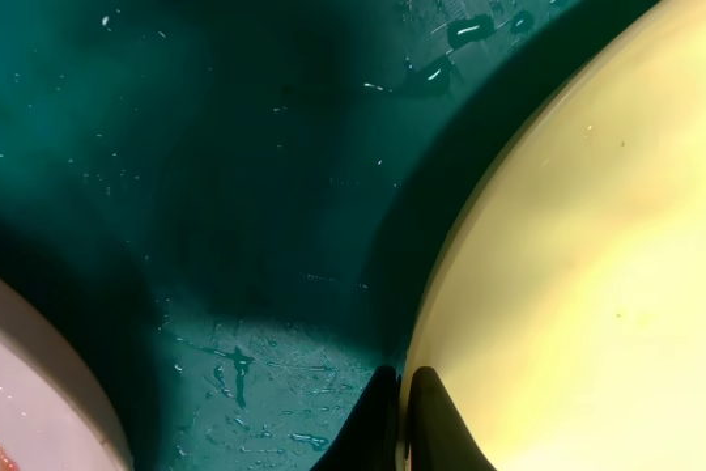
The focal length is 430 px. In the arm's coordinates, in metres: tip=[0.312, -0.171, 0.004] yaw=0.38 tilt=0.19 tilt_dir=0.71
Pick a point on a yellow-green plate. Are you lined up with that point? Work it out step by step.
Yellow-green plate: at (638, 236)
Spot straight below the gripper: (395, 367)
Gap right in the picture ≈ 0.057 m
Gap up in the picture ≈ 0.030 m
Picture right, in the arm's axes = (cos(yaw), sin(yaw)) = (cos(0.38), sin(0.38)) = (0.929, 0.371)
Picture up, in the arm's axes = (-sin(yaw), cos(yaw)) = (-0.371, 0.929)
Move = gap right * picture right + gap up * picture up = 0.057 * (0.929, 0.371) + 0.030 * (-0.371, 0.929) = (0.042, 0.049) m
Target = tip + move = (0.312, -0.171) + (0.042, 0.049) = (0.354, -0.122) m
Length of the move = sqrt(0.042^2 + 0.049^2) = 0.065 m
Lined up (within 0.02 m)? 0.065 >= 0.02, so no
